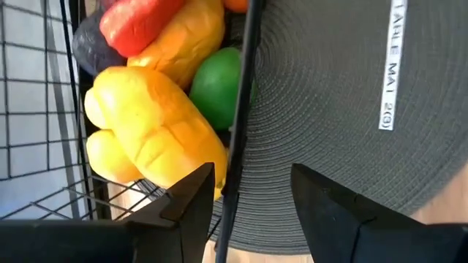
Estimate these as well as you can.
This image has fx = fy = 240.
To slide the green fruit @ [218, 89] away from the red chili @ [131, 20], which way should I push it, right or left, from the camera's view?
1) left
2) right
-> 2) right
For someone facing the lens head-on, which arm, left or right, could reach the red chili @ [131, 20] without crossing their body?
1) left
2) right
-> 2) right
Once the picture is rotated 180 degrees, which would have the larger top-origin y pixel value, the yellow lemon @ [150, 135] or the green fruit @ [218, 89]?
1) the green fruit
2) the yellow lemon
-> 1) the green fruit
